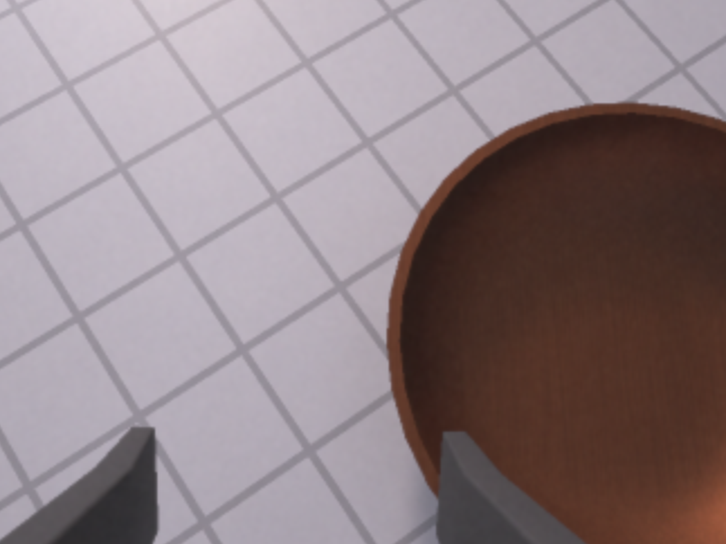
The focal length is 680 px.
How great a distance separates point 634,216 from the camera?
200mm

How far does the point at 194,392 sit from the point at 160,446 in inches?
0.65

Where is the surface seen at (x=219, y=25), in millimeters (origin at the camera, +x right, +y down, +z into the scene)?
(-45, -77, 216)

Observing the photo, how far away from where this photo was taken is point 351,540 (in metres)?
0.172

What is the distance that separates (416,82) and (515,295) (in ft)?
0.241

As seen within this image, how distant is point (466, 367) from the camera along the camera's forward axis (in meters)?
0.184

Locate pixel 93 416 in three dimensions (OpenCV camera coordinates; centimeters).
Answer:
(-7.1, 3.8, 17.4)

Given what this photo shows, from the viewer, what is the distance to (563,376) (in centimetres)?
18.8

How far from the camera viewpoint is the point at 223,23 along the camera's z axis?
0.216m

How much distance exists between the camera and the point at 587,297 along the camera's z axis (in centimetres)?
19.6

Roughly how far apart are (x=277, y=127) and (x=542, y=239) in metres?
0.084

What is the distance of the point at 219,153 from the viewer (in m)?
0.202

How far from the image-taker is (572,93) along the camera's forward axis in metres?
0.221
